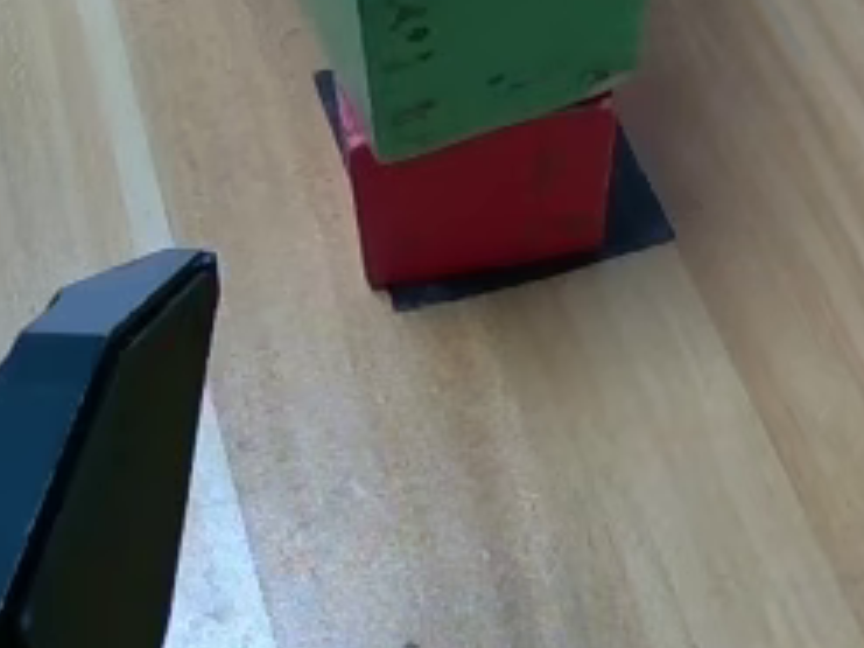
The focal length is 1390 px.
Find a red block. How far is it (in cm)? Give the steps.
Position in the image: (515, 194)
Edges: (355, 189), (606, 189)
Apparent size = 606 - 355 = 251 px
Physical size ≈ 4.0 cm
Depth = focal length * physical size / apparent size = 1390 * 4.0 / 251 = 22.2 cm
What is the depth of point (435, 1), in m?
0.168
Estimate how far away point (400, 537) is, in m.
0.206
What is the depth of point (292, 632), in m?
0.199
